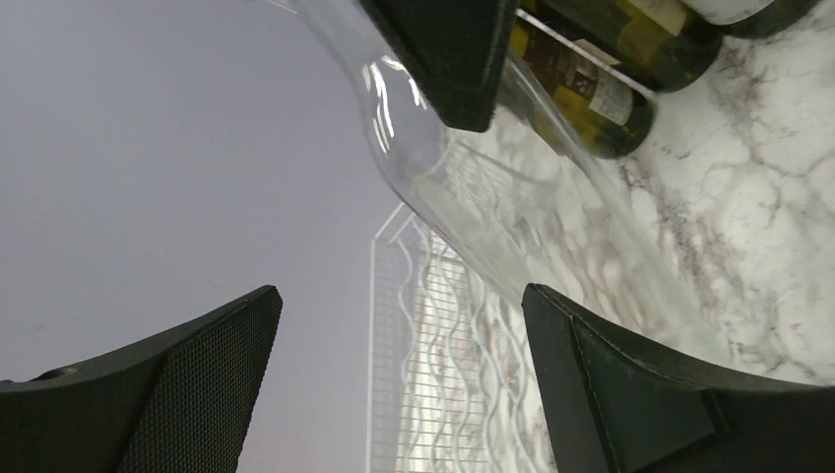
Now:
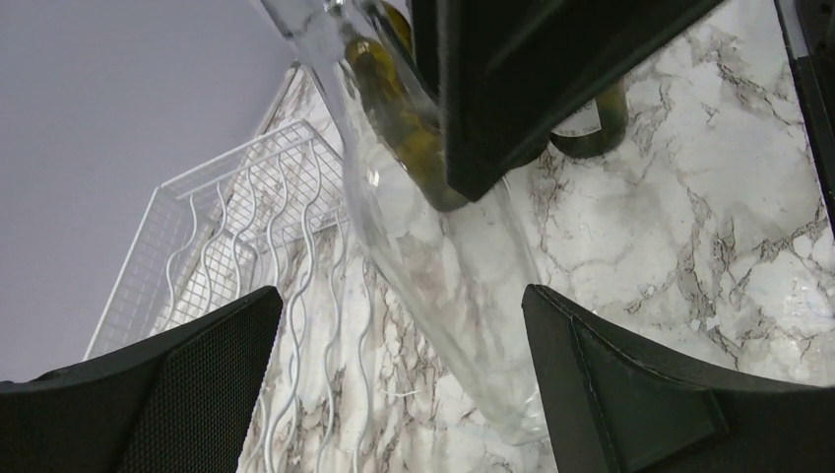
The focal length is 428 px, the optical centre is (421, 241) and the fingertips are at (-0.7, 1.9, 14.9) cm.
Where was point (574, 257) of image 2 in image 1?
[806, 156]
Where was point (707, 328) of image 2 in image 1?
out of view
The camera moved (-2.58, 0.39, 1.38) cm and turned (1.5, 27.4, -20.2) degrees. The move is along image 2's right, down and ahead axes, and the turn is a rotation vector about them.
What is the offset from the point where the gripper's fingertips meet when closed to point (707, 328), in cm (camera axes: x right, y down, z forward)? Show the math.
In image 1: out of view, so can't triangulate
Depth ≈ 29.3 cm
Right of the camera ≈ 19.8 cm
Down from the camera ≈ 6.0 cm
Offset = (right, down, depth) − fingertips = (19.8, 6.0, 29.3) − (-0.7, 1.9, 14.9) = (20.5, 4.1, 14.4) cm
Between the fingers? no
